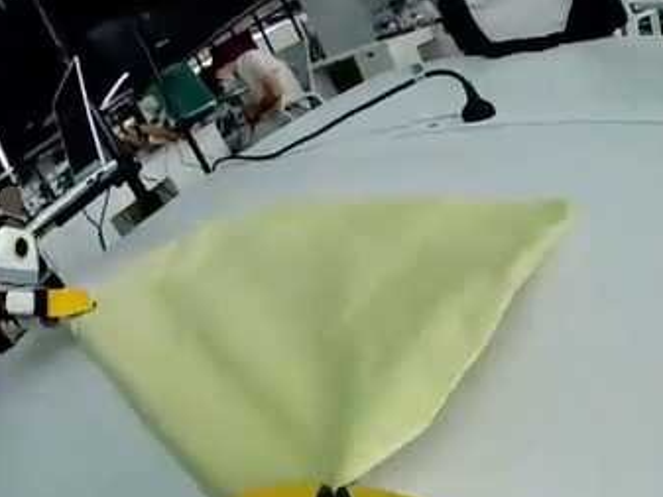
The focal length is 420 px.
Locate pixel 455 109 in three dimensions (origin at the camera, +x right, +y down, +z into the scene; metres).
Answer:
(0.152, -0.176, 0.480)

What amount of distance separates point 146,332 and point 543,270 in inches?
10.03

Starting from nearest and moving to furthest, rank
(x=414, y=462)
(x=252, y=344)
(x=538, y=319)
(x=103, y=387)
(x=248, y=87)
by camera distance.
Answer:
1. (x=414, y=462)
2. (x=538, y=319)
3. (x=252, y=344)
4. (x=103, y=387)
5. (x=248, y=87)

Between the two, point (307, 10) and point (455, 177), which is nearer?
point (455, 177)

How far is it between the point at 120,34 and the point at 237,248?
2.058 meters

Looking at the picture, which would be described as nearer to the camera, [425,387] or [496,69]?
[425,387]

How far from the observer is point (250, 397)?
6.91 inches

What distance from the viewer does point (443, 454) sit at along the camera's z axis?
121 mm

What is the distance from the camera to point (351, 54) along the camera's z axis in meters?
3.489

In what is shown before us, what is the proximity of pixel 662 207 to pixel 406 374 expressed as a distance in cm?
17.3

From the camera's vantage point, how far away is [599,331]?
0.134m

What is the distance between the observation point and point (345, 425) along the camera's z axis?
0.137 m

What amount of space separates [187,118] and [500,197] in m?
1.919

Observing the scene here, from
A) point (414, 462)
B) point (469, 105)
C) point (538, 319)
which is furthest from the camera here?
point (469, 105)

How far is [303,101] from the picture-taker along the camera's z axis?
7.942 ft

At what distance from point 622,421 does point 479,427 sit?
1.99 inches

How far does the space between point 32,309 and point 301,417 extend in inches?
13.12

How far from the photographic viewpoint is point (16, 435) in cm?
24.3

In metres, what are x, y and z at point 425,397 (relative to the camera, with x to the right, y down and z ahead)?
(0.033, 0.051, 0.135)

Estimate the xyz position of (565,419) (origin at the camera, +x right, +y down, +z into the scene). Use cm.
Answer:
(7.7, 5.4, 11.1)

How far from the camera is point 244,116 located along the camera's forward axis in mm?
2318

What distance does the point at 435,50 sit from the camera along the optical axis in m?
3.548

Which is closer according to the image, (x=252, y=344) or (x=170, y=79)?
(x=252, y=344)
